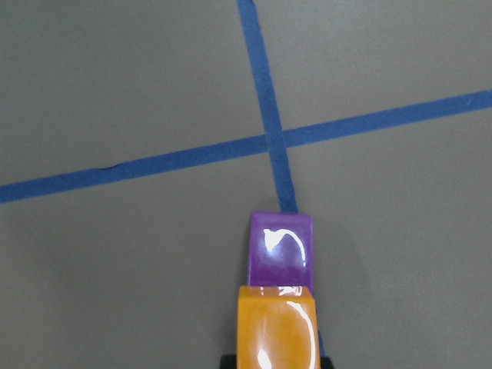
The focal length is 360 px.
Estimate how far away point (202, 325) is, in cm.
20.2
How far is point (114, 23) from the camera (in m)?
0.20
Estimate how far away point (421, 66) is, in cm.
19.9
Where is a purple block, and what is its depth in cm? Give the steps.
Location: (280, 237)
Opposite edges: (249, 250), (313, 253)
Span in the image = sqrt((313 - 249)^2 + (253 - 250)^2) = 64 px
Real span: about 3.2 cm
Depth = focal length * real span / span in the image = 360 * 3.2 / 64 = 18.0 cm
